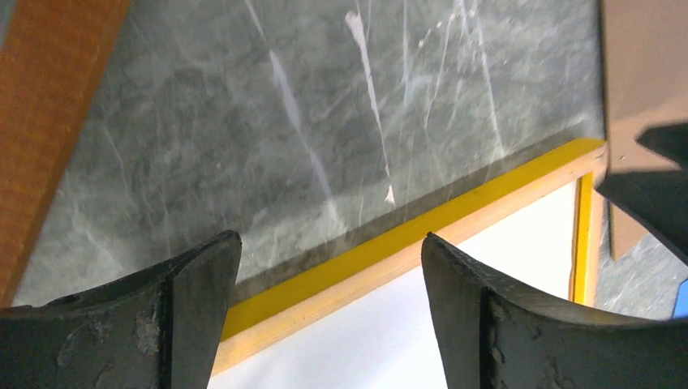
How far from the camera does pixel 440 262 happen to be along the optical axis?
12.0 cm

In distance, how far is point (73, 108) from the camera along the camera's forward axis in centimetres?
9.7

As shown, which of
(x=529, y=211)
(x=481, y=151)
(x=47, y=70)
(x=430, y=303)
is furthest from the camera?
(x=529, y=211)

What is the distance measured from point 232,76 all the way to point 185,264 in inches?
2.92

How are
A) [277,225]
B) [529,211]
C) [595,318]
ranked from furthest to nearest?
[529,211] → [277,225] → [595,318]

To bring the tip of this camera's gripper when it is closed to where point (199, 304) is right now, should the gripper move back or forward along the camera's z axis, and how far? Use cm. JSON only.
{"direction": "back", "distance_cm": 4.1}

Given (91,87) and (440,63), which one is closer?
(91,87)

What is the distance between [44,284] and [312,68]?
0.132 m

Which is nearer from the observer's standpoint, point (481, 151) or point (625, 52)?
point (481, 151)

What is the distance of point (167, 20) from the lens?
120 millimetres

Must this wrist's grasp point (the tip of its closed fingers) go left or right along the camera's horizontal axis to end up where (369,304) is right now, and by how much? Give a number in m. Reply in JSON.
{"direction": "right", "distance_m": 0.021}

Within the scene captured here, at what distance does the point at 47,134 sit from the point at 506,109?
8.27 inches

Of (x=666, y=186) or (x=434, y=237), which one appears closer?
(x=434, y=237)

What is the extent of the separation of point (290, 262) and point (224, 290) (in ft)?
0.143

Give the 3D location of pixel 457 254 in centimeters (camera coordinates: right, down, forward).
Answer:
(3.7, 1.9, 11.3)

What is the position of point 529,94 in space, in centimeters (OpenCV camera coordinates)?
(11.1, -6.1, 20.7)

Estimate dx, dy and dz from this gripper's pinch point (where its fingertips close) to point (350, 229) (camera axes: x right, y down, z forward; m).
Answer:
(0.010, -0.001, 0.030)

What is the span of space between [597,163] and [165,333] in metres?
0.258

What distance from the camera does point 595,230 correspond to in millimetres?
251

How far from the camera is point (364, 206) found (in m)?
0.179

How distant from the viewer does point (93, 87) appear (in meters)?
0.102

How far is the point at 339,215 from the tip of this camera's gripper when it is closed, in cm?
2.7

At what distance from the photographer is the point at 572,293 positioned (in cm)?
27.9

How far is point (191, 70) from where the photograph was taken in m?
0.128

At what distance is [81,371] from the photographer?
0.062m

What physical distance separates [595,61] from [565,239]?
12.3cm

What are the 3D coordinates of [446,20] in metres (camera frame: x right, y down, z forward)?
(0.050, -0.085, 0.168)
